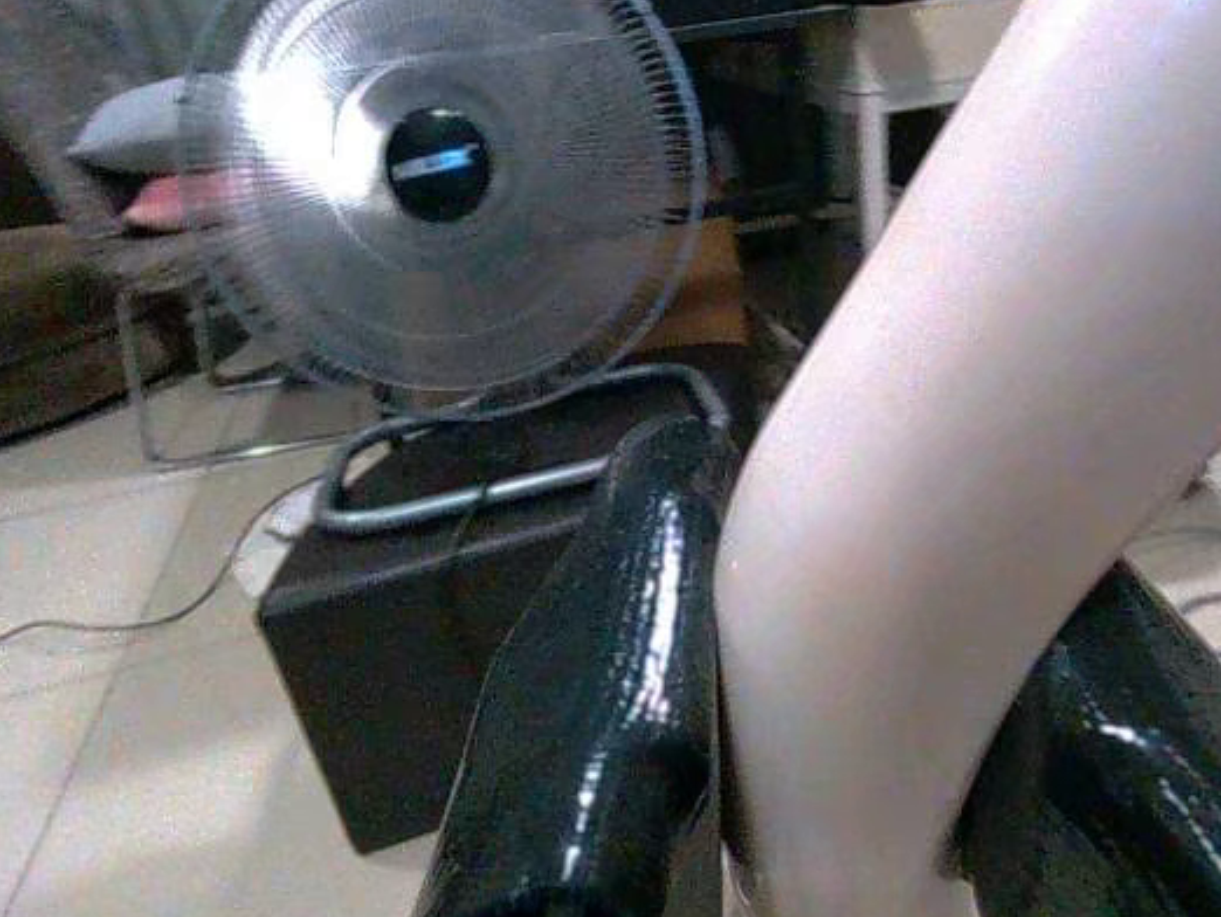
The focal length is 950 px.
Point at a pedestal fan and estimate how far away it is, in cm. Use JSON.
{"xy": [438, 148], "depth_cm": 75.6}
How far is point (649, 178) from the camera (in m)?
0.810
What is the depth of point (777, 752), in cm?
6.4
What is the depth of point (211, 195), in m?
0.758
